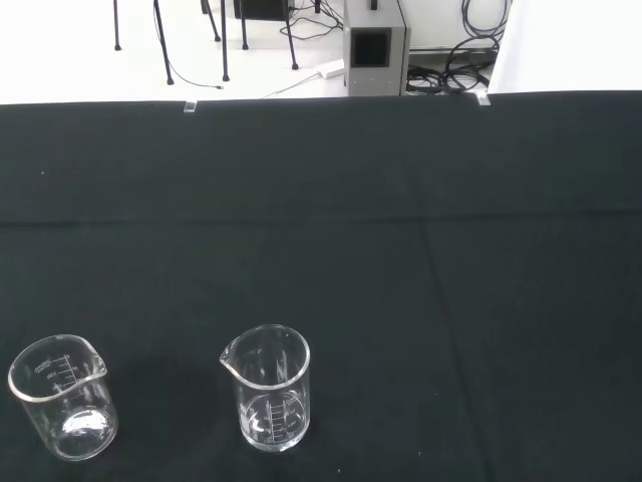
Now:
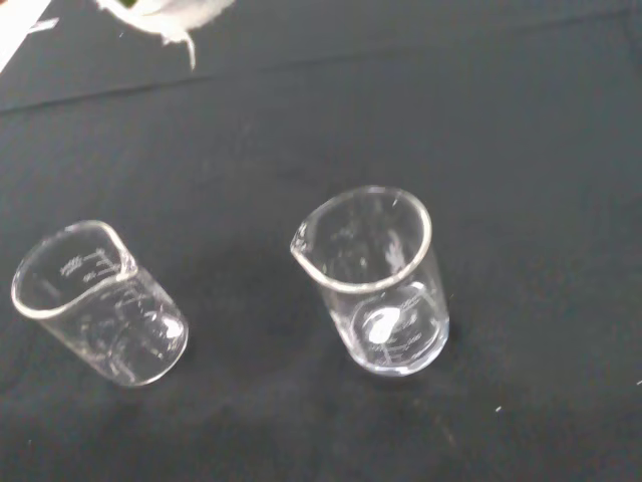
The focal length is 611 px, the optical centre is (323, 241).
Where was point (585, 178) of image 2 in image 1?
[394, 327]
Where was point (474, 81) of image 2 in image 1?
[328, 254]
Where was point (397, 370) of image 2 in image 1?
[277, 446]
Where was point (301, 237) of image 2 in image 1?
[226, 353]
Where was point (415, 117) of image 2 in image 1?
[288, 274]
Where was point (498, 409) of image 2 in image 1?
[338, 471]
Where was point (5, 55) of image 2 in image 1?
out of view
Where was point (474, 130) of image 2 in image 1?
[327, 288]
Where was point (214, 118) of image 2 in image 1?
[133, 257]
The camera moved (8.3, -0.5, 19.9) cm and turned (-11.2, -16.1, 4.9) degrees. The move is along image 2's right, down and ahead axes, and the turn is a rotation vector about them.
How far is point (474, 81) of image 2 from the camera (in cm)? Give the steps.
Same point in image 1: (328, 254)
Lens distortion: small
Without the rotation = (328, 254) rotated by (11.2, 16.1, -4.9) degrees = (502, 122)
Disparity in y = 122 − 81 = 41 px
Pixels from centre = 122 − 241 = -119 px
Depth = (focal length × move down − pixels from centre × move ahead) ÷ disparity = (611 × (-0.5) − (-119) × 19.9) ÷ 41 = (-305.5 − (-2368.1)) ÷ 41 = 2062.6 ÷ 41 = 50.3 cm
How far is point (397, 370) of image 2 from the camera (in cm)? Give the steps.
Same point in image 1: (277, 446)
Lens distortion: small
Without the rotation = (277, 446) rotated by (11.2, 16.1, -4.9) degrees = (462, 318)
Disparity in x = 462 − 397 = 65 px
Pixels from centre = 462 − 323 = 139 px
Depth = (focal length × move right − pixels from centre × move ahead) ÷ disparity = (611 × 8.3 − 139 × 19.9) ÷ 65 = (5071.3 − 2766.1) ÷ 65 = 2305.2 ÷ 65 = 35.5 cm
